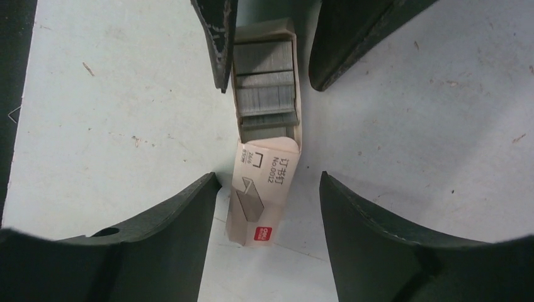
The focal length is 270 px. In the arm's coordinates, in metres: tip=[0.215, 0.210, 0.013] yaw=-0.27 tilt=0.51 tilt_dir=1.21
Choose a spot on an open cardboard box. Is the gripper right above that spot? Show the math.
Open cardboard box: pixel (258, 189)
Going straight down, the gripper lands at: (266, 181)
Offset right in the picture ≈ -0.005 m
Offset up in the picture ≈ 0.006 m, after correcting for the viewing angle (in raw pixels, the point is below the landing spot)
Picture right, in the arm's axes = (cos(yaw), sin(yaw)) = (cos(-0.27), sin(-0.27)) = (0.964, -0.267)
Picture up, in the arm's axes = (-sin(yaw), cos(yaw)) = (0.267, 0.964)
Move = offset right × picture right + offset up × picture up = -0.005 × (0.964, -0.267) + 0.006 × (0.267, 0.964) = (-0.003, 0.007) m
Goal = tip + move = (0.215, 0.210) + (-0.003, 0.007) = (0.212, 0.217) m
Length of the move = √((-0.003)² + 0.007²) = 0.008 m
Lined up (within 0.02 m)? 0.008 < 0.02, so yes
